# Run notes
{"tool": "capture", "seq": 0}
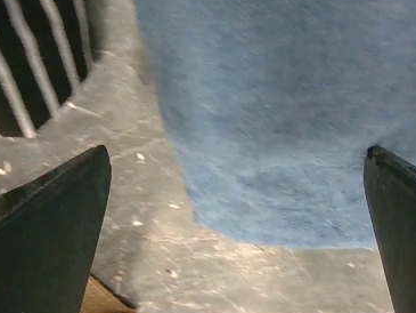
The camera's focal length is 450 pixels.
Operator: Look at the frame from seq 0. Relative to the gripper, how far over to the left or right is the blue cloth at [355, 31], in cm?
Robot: 3.7 cm to the right.
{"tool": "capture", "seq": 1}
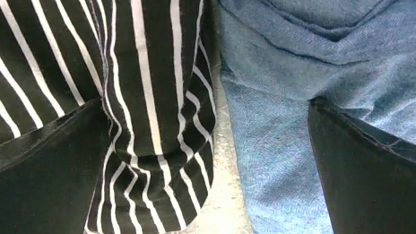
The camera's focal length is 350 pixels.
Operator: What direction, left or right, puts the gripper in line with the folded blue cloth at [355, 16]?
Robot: Right.
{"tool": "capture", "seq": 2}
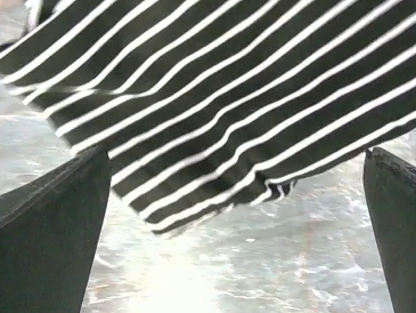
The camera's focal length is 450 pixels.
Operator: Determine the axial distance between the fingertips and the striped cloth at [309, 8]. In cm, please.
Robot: 6.6 cm.
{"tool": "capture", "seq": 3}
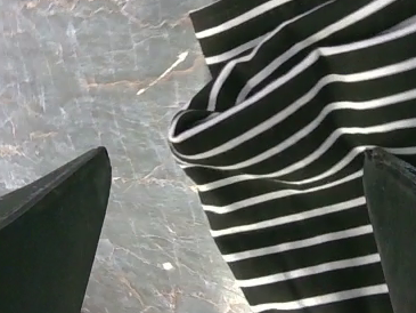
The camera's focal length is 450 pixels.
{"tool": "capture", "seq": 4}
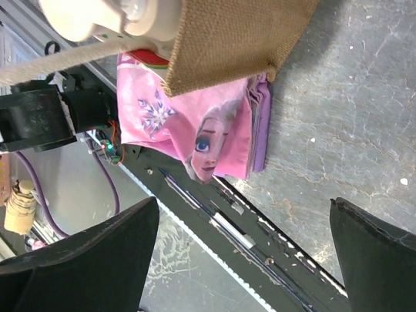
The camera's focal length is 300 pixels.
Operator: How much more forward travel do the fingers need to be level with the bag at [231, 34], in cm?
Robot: 13.0 cm.
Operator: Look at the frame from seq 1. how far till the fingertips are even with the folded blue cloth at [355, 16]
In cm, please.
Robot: 0.8 cm.
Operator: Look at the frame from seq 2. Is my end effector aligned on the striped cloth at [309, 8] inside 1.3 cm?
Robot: Nope.
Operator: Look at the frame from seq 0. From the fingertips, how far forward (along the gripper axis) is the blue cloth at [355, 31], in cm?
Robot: 2.4 cm.
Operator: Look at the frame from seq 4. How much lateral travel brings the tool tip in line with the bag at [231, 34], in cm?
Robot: 0.8 cm to the left.
